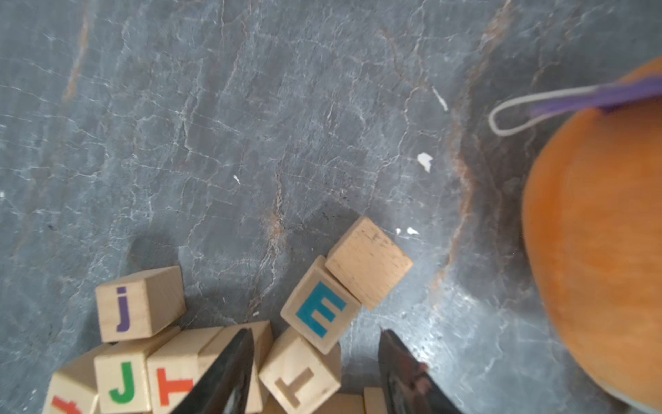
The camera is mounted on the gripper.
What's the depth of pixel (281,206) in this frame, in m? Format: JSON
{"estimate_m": 0.143}

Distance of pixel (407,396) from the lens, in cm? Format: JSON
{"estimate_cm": 7.0}

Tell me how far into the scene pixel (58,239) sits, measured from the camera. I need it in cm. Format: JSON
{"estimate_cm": 16.1}

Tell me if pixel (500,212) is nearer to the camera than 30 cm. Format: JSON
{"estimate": true}

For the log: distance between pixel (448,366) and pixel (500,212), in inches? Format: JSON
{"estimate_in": 3.4}

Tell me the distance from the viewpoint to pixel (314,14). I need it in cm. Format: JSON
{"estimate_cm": 14.1}

